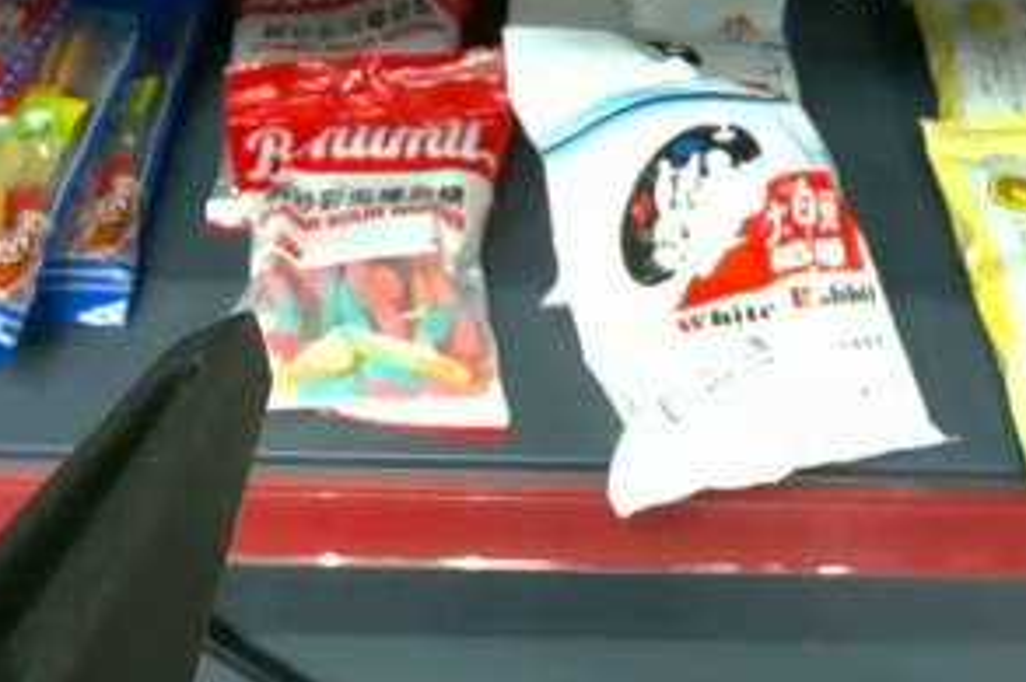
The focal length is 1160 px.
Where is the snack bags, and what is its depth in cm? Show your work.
Position in the image: (744, 218)
Edge pixels: (558, 275), (844, 205)
Apparent size = sqrt((844 - 558)^2 + (275 - 205)^2) = 294 px
Physical size: about 11.7 cm
Depth = focal length * physical size / apparent size = 1160 * 11.7 / 294 = 46.2 cm
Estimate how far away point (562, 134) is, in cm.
45.5
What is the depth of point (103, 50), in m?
0.524
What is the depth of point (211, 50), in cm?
56.6
